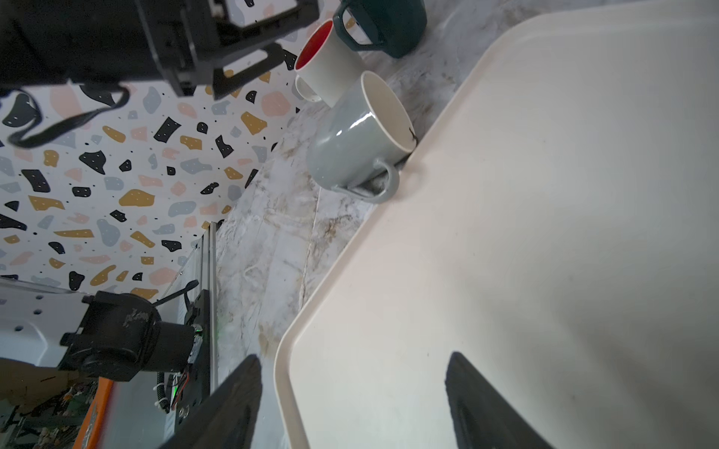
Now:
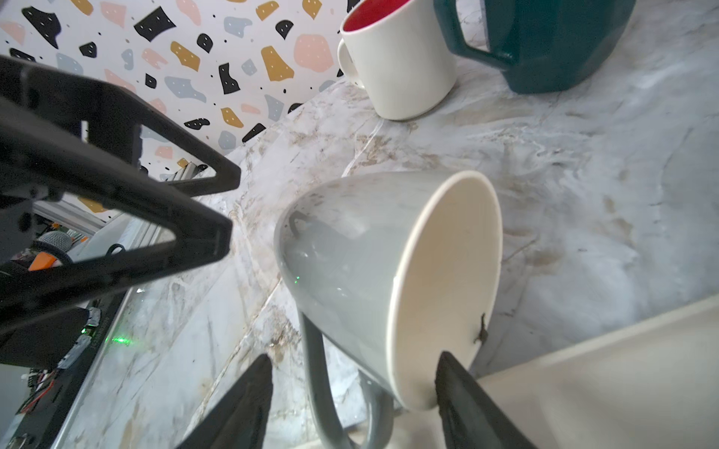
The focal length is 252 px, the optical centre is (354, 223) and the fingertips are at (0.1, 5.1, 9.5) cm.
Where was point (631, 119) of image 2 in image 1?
[442, 42]
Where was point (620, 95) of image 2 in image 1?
[436, 35]
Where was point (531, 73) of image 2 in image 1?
[397, 45]
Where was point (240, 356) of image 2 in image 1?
[312, 252]
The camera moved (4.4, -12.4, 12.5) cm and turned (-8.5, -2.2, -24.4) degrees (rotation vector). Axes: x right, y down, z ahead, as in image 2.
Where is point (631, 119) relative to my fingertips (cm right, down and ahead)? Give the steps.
Same point in image 1: (442, 42)
Lens distortion: small, but non-square pixels can throw off triangulation
Depth ≈ 13.9 cm
Right of the camera ≈ 15.4 cm
Down from the camera ≈ -5.3 cm
From the fingertips = (right, down, depth) - fingertips = (15.4, -5.3, 13.9) - (0.1, 5.1, 9.5) = (15.3, -10.4, 4.4) cm
Between the fingers? no
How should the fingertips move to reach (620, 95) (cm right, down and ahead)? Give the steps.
Same point in image 1: (436, 35)
Lens distortion: small, but non-square pixels can throw off triangulation
Depth ≈ 15.0 cm
Right of the camera ≈ 15.9 cm
Down from the camera ≈ -7.1 cm
From the fingertips = (right, down, depth) - fingertips = (15.9, -7.1, 15.0) - (0.1, 5.1, 9.5) = (15.8, -12.2, 5.5) cm
Between the fingers? no
